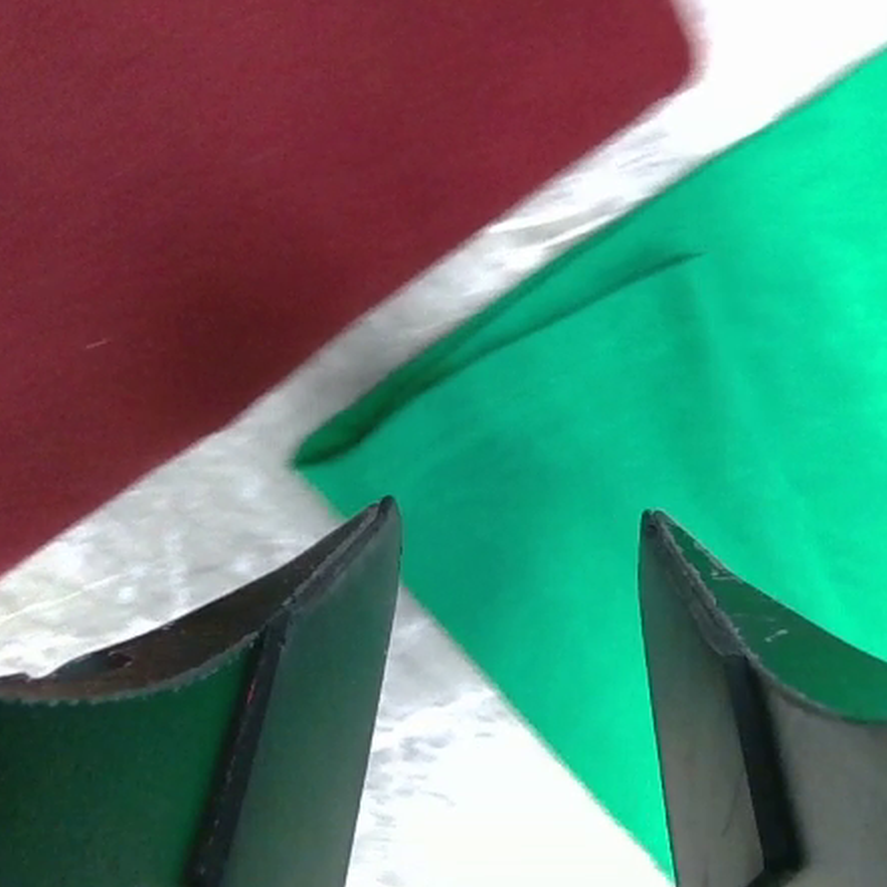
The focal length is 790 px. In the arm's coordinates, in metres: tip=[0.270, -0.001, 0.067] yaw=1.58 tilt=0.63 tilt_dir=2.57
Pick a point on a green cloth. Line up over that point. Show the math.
Green cloth: at (885, 350)
Going straight down, the gripper lands at: (445, 427)
Offset right in the image ≈ 0.136 m
Offset up in the image ≈ 0.009 m
Image right, in the arm's axes = (cos(yaw), sin(yaw)) = (cos(1.58), sin(1.58)) = (-0.009, 1.000)
Image up, in the arm's axes = (-sin(yaw), cos(yaw)) = (-1.000, -0.009)
Move = offset right × image right + offset up × image up = 0.136 × (-0.009, 1.000) + 0.009 × (-1.000, -0.009) = (-0.010, 0.136) m
Target = tip + move = (0.270, -0.001) + (-0.010, 0.136) = (0.260, 0.135) m
Distance to move = √((-0.010)² + 0.136²) = 0.136 m
Lined up already (within 0.02 m)? 0.136 ≥ 0.02, so no
